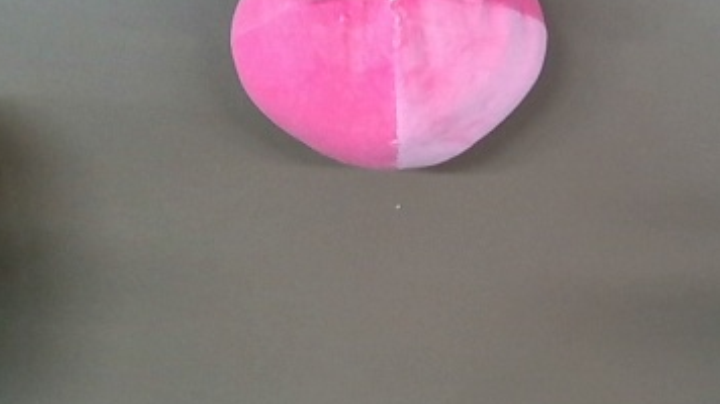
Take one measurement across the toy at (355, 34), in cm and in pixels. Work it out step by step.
Physical size ≈ 18.2 cm
Edge pixels: (234, 50), (541, 12)
Apparent size = √((541 − 234)² + (50 − 12)²) = 309 px
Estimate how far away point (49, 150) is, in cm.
55.8
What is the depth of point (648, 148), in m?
0.561
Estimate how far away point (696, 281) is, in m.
0.581
